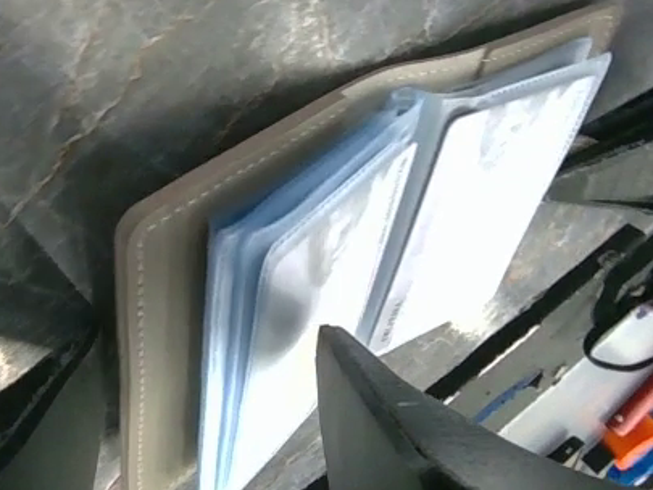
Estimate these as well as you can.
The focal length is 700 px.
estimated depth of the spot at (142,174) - 12.6cm
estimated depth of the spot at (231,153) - 13.6cm
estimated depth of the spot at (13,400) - 9.3cm
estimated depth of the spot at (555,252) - 31.5cm
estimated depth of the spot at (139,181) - 12.6cm
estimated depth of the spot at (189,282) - 14.4cm
